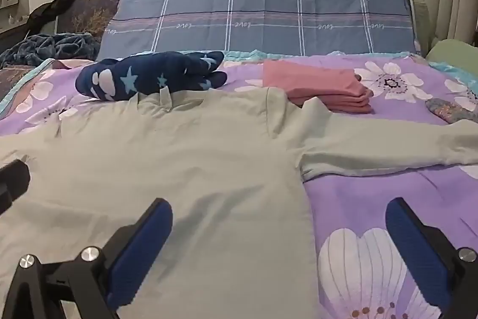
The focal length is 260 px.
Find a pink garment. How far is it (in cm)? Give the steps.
Position in the image: (337, 88)
Endpoints: (263, 79), (372, 94)
Size in the image = √((372 - 263)² + (94 - 79)²) = 110 px
Real size ≈ 21.0 cm
Depth = focal length × real size / size in the image = 260 × 21.0 / 110 = 49.6 cm
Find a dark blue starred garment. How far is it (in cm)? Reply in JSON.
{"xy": [108, 78], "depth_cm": 48.2}
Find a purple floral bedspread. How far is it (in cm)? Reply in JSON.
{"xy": [448, 196], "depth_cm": 24.7}
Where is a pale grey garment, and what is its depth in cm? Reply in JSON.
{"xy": [224, 316], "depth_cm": 15.8}
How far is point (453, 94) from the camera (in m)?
0.636
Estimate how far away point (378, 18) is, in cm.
110.9
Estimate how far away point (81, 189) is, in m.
0.262
